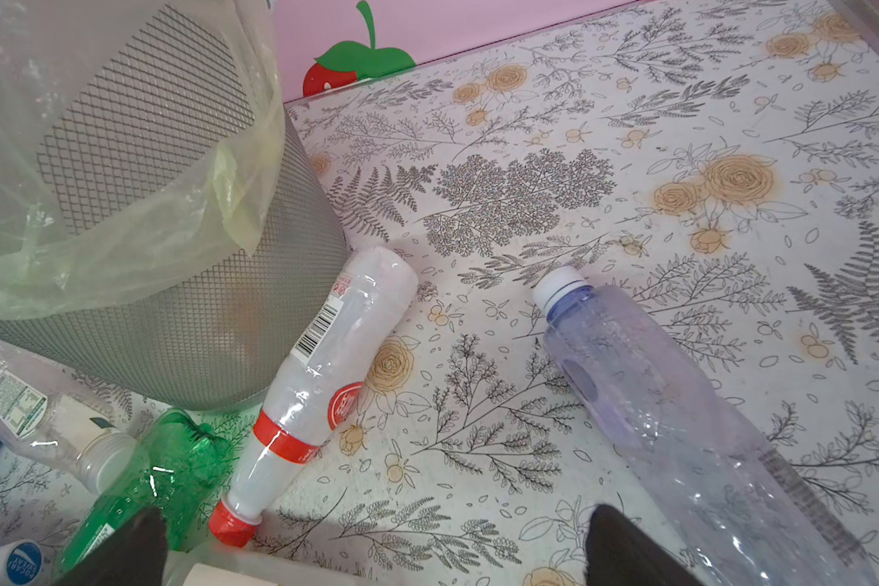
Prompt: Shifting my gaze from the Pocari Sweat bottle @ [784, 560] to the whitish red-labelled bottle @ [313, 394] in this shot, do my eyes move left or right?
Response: left

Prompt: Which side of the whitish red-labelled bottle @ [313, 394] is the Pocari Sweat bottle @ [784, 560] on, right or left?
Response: right

